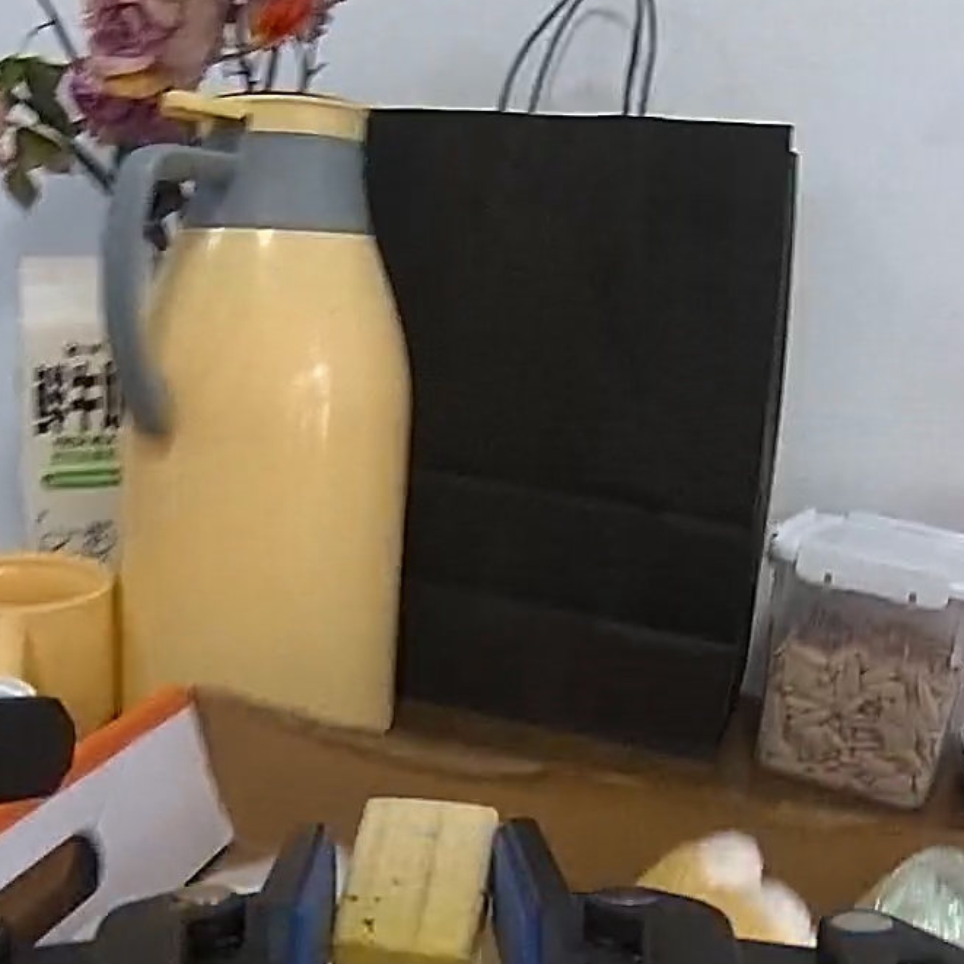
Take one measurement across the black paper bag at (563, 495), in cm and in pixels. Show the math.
True span ≈ 32.6 cm
Endpoints: (551, 724), (584, 117)
Apparent span = √((584 − 551)² + (724 − 117)²) = 608 px
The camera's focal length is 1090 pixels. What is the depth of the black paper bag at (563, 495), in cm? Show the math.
Distance = focal length × true span / apparent span = 1090 × 32.6 / 608 = 58.4 cm
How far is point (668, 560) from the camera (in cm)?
54.7
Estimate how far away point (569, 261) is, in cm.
54.0
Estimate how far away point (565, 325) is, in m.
0.549
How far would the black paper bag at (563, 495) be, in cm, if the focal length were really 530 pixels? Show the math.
Distance = focal length × true span / apparent span = 530 × 32.6 / 608 = 28.4 cm
